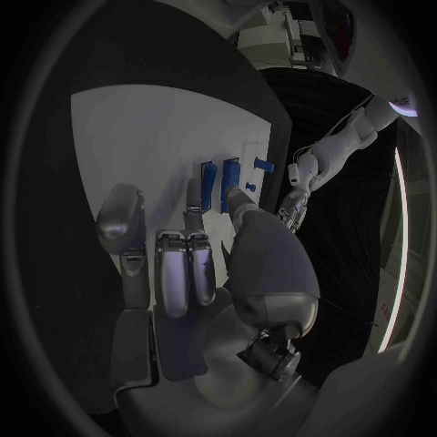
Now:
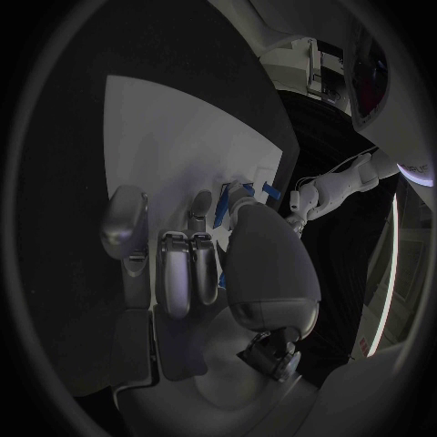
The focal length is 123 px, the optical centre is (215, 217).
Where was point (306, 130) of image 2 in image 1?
[296, 102]
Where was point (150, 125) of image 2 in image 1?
[122, 123]
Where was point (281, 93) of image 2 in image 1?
[265, 71]
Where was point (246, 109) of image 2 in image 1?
[218, 87]
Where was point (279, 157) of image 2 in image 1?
[268, 130]
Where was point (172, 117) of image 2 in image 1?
[141, 111]
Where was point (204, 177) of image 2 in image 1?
[185, 161]
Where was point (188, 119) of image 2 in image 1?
[157, 109]
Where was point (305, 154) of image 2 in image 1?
[299, 126]
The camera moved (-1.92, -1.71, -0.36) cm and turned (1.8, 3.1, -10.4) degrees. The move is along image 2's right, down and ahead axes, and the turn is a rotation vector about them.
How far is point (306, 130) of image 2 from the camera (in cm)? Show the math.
In image 1: (296, 102)
Lens distortion: too large to triangulate
Depth ~ 92.6 cm
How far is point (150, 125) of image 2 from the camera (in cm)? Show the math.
In image 1: (122, 123)
Lens distortion: too large to triangulate
Depth ~ 7.2 cm
